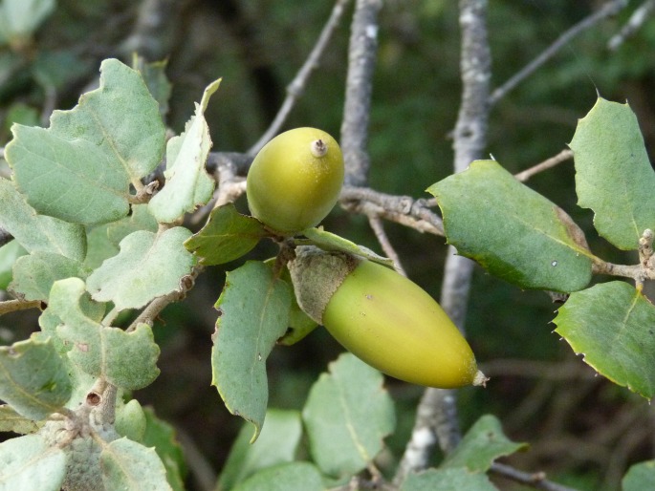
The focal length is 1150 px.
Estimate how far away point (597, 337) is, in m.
0.171
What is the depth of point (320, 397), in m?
0.253
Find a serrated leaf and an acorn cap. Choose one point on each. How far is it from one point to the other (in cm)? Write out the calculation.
Serrated leaf: pixel (248, 337), depth ~ 17.1 cm
Acorn cap: pixel (318, 277), depth ~ 17.9 cm
Offset across the image ~ 1.4 cm
Depth offset = 17.9 - 17.1 = 0.8 cm
Total distance = sqrt(offset across the image**2 + depth offset**2) = sqrt(1.4**2 + 0.8**2) = 1.6 cm
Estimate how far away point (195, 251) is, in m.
0.174
